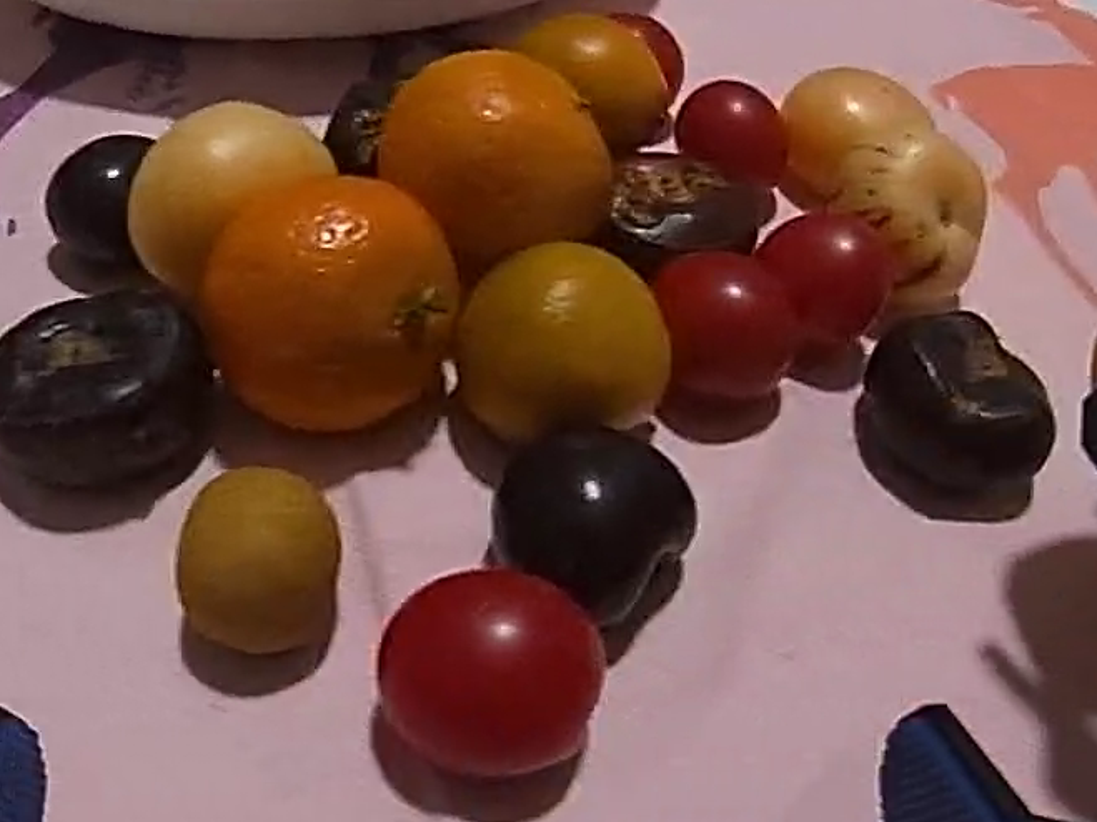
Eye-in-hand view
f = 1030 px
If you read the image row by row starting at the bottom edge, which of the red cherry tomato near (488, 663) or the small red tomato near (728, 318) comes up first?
The red cherry tomato.
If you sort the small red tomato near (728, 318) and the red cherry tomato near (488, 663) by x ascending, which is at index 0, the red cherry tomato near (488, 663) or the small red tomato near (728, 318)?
The red cherry tomato.
